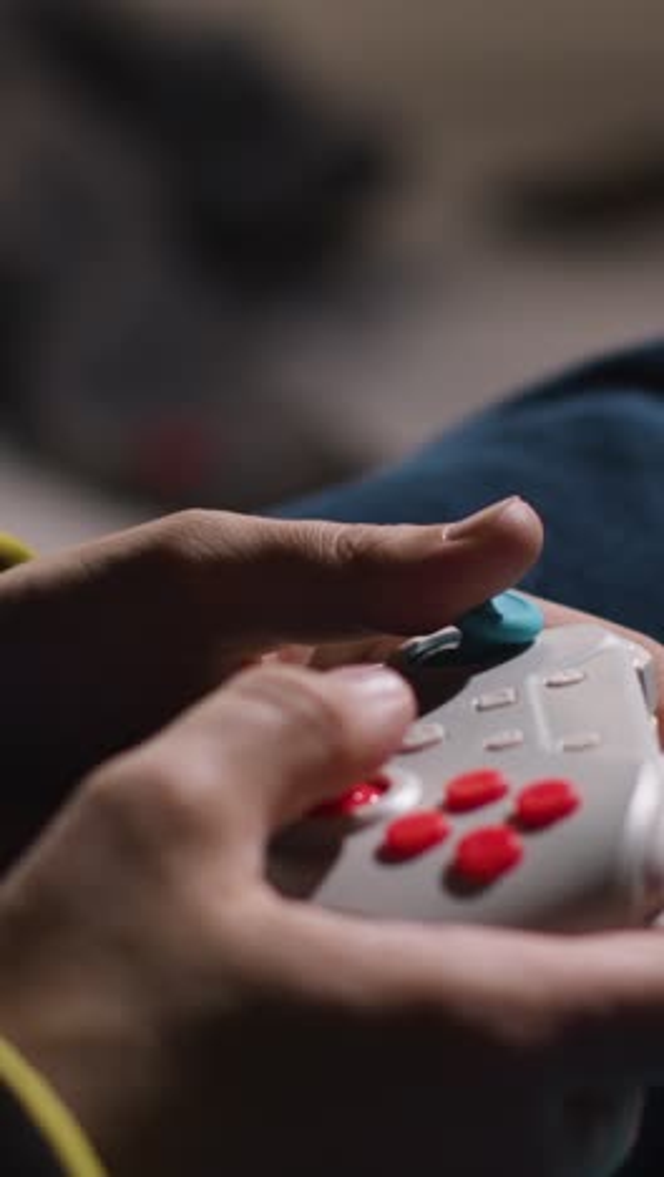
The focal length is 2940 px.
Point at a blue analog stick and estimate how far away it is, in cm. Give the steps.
Position in the image: (501, 624)
Edge pixels: (461, 632), (542, 614)
Size in the image = √((542 − 461)² + (632 − 614)²) = 83 px
Physical size ≈ 1.6 cm
Depth = focal length × physical size ÷ size in the image = 2940 × 1.6 ÷ 83 = 56.7 cm
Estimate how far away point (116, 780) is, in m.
0.489
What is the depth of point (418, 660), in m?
0.573
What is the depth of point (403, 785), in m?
0.530
